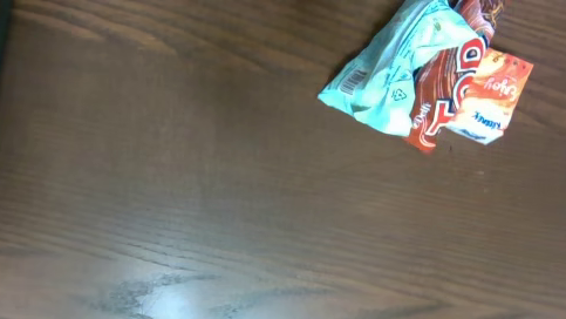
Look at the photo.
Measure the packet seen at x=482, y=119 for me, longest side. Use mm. I'd say 71 mm.
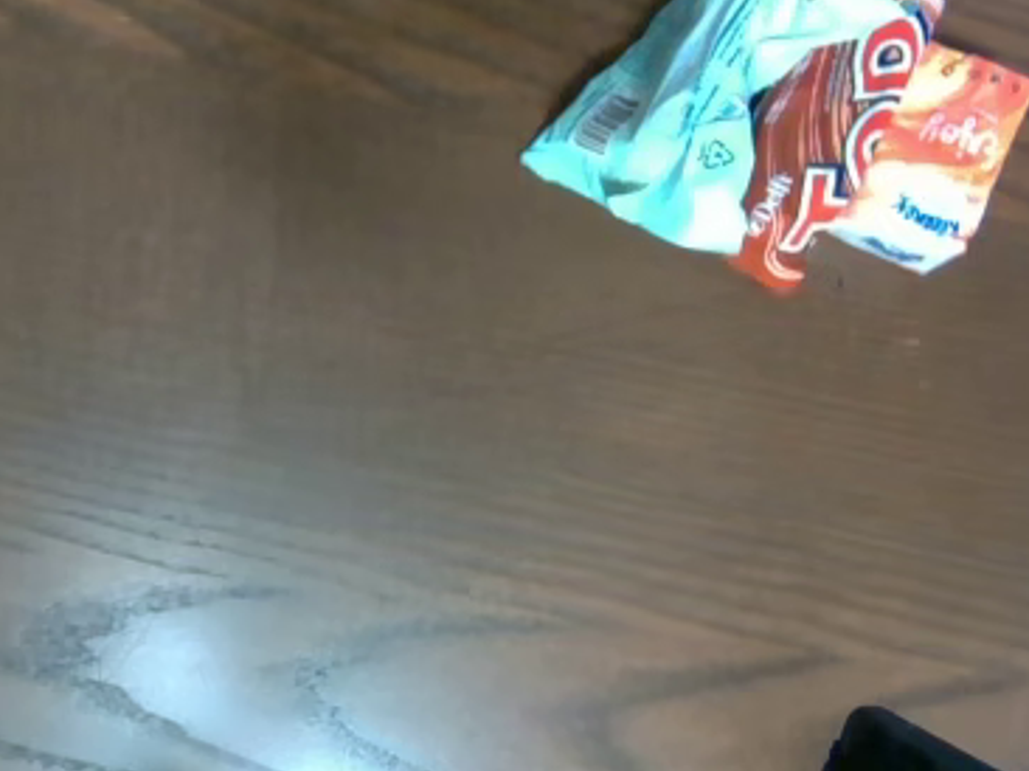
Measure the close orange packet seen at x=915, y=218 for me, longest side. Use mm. I'd say 72 mm.
